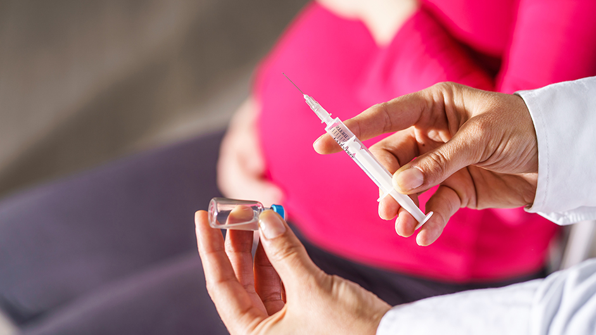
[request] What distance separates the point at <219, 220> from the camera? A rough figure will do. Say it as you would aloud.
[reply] Twenty-four centimetres
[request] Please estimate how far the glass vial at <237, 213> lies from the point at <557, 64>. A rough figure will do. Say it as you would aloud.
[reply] Eighteen centimetres
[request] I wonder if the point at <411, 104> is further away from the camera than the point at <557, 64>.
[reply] Nope
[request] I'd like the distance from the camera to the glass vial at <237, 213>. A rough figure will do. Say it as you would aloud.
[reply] Twenty-four centimetres
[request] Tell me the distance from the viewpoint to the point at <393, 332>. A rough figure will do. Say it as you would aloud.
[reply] Twenty-four centimetres
